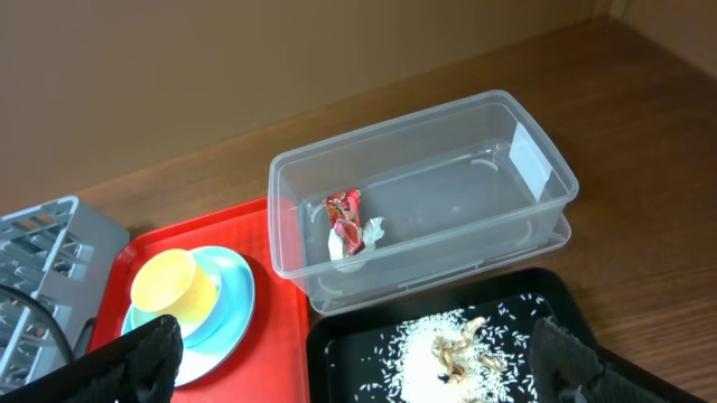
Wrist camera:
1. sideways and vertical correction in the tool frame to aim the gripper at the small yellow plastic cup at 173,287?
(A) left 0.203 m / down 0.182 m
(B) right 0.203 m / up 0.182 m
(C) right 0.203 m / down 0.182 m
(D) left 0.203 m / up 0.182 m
A
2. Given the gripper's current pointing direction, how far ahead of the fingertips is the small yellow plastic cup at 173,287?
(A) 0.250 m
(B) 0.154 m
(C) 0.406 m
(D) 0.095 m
A
